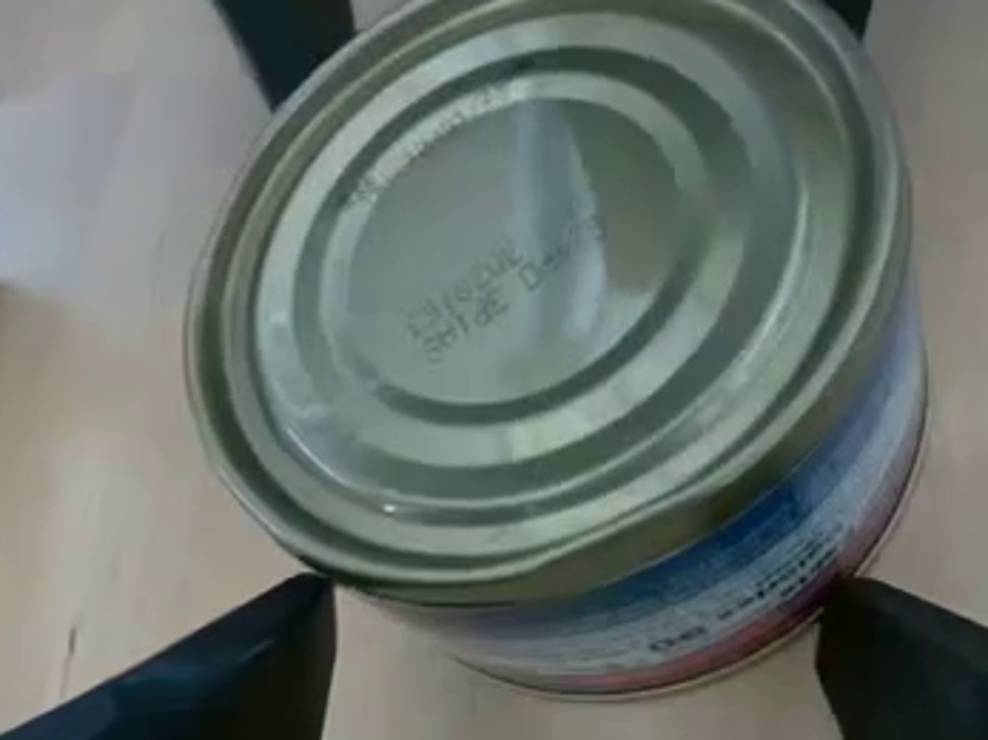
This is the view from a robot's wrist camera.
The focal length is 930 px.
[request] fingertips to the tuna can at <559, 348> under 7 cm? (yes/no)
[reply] Yes.
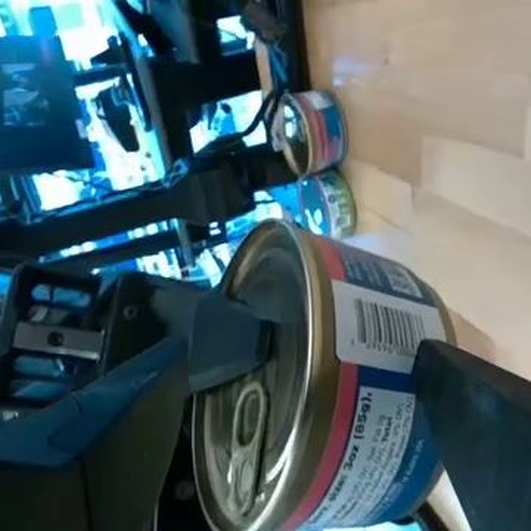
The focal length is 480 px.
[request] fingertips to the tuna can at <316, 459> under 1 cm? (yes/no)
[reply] No.
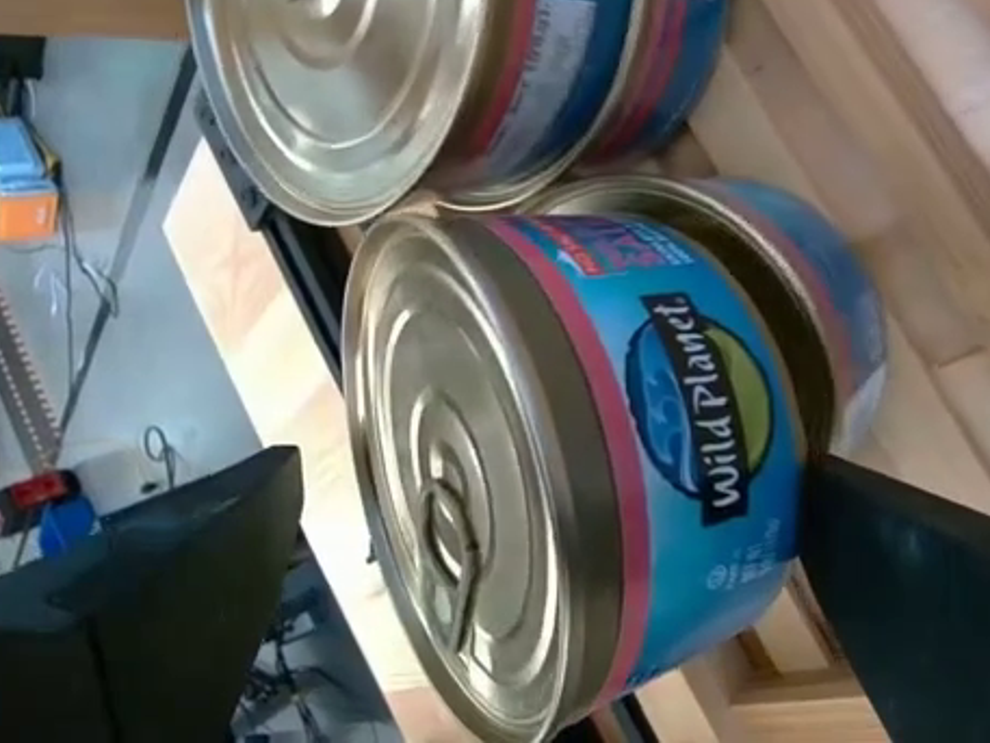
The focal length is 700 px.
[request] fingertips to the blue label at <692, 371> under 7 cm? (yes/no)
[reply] Yes.
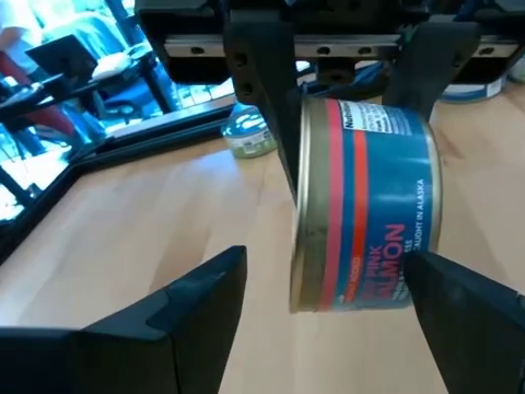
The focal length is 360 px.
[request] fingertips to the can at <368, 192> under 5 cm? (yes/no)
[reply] Yes.
